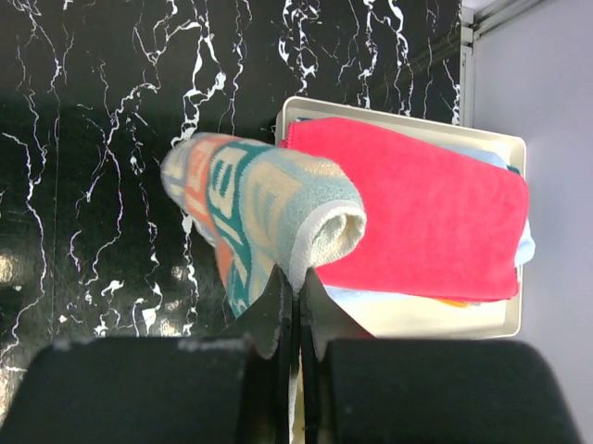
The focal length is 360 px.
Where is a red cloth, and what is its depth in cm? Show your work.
Position in the image: (447, 212)
Opposite edges: (391, 290), (410, 138)
Size in pixels = sqrt((410 - 391)^2 + (290 - 138)^2) = 153 px
Actual size ≈ 15.1 cm
Distance = focal length * actual size / size in pixels = 360 * 15.1 / 153 = 35.5 cm
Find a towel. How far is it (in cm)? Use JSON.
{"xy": [271, 205], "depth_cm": 14.6}
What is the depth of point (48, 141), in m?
0.349
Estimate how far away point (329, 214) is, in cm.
12.9
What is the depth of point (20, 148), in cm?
34.1
